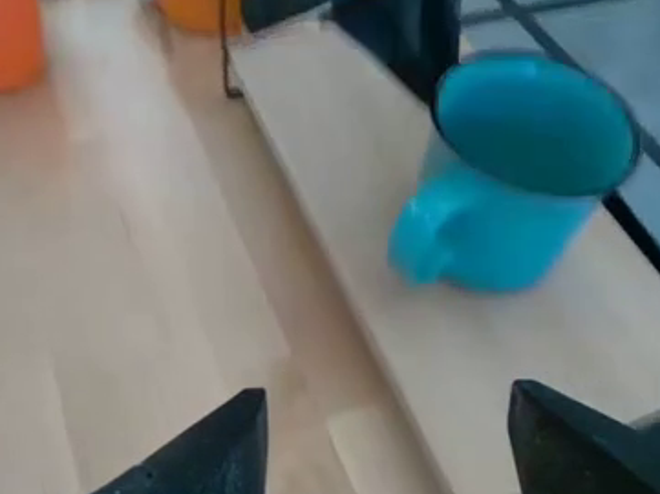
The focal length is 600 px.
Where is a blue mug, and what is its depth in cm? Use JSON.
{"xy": [534, 149], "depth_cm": 35.4}
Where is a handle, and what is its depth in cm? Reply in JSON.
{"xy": [441, 202], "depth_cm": 31.0}
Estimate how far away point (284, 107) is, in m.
0.442
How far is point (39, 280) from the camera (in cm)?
39.3
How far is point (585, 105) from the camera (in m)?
0.335
